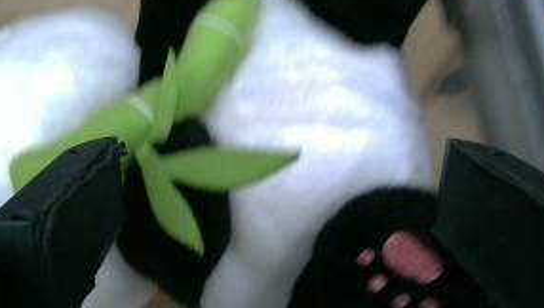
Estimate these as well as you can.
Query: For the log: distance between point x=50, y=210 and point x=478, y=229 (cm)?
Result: 7.8 cm
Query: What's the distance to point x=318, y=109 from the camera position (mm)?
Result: 137 mm
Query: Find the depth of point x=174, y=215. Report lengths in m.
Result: 0.106 m
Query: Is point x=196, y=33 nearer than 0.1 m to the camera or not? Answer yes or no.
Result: No
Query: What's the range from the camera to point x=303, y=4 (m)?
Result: 0.152 m
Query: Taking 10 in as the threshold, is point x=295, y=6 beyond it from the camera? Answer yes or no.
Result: No
